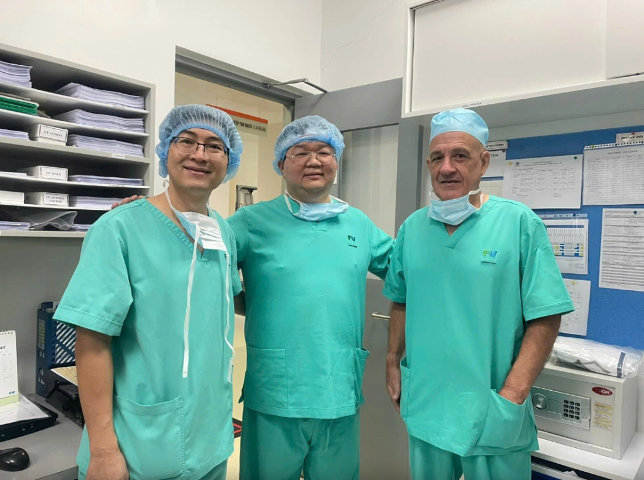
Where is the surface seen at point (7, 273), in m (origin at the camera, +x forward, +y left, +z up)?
(1.56, 1.12, -0.12)

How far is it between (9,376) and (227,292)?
0.85m

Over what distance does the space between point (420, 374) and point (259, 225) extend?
2.41ft

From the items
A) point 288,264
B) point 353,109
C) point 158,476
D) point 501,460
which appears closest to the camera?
point 158,476

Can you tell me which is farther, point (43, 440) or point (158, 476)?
point (43, 440)

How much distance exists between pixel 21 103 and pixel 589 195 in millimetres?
1993

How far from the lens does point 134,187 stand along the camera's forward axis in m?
1.57

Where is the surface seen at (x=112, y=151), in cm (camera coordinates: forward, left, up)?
(151, 72, 31)

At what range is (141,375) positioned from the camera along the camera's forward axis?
3.49 ft

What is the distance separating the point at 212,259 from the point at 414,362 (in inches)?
27.4

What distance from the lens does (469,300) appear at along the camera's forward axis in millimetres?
1293

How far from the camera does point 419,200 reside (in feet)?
7.14

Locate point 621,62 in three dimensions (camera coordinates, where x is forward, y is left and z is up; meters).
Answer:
(1.26, -0.86, 0.51)

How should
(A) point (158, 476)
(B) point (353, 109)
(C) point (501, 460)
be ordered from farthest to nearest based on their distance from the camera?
(B) point (353, 109) → (C) point (501, 460) → (A) point (158, 476)

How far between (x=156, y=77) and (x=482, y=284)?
5.29 feet

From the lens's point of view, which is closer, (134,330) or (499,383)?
(134,330)

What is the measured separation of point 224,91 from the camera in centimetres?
401

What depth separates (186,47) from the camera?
2043 millimetres

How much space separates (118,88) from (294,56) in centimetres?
126

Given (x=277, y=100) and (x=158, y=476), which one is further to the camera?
(x=277, y=100)

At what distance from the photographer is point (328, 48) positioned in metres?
2.69

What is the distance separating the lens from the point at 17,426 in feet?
4.17

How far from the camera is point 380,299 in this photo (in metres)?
2.21
